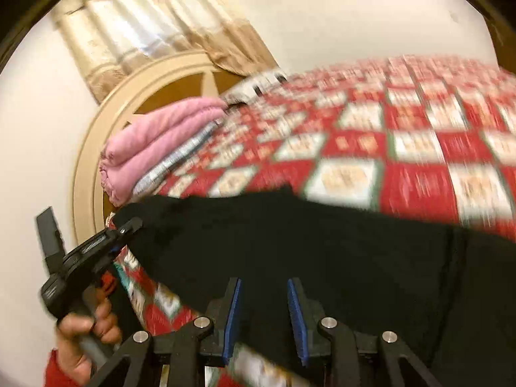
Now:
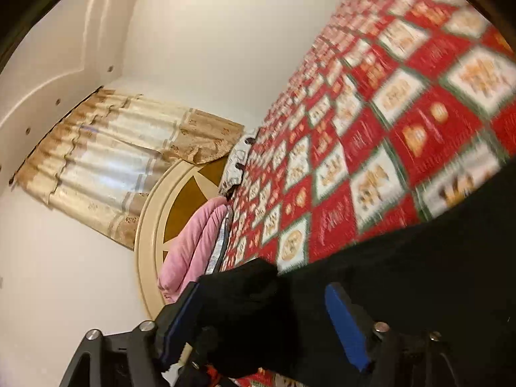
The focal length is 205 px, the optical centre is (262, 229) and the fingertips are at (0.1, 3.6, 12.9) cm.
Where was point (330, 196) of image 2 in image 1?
[417, 164]
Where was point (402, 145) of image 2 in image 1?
[514, 184]
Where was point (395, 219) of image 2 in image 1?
[508, 231]
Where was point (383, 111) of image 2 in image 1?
[493, 146]
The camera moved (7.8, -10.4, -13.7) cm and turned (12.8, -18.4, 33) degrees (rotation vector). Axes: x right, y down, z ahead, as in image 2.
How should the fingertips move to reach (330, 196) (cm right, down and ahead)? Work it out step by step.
Same point in image 1: (417, 164)
Lens distortion: too large to triangulate
Depth by eye ≈ 29.0 cm
Right of the camera ≈ 10.1 cm
Down from the camera ≈ -4.8 cm
Offset = (right, down, depth) - fingertips = (10.1, -4.8, 29.0) - (0.1, 3.6, 12.9) = (10.0, -8.4, 16.1) cm
Would closing now pinch that exact spot? no
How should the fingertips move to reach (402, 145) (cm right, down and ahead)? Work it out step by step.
Same point in image 1: (514, 184)
Lens distortion: too large to triangulate
Depth by eye ≈ 16.8 cm
Right of the camera ≈ 15.0 cm
Down from the camera ≈ -9.0 cm
Offset = (right, down, depth) - fingertips = (15.0, -9.0, 16.8) - (0.1, 3.6, 12.9) = (14.9, -12.6, 3.9) cm
Would closing now pinch that exact spot? no
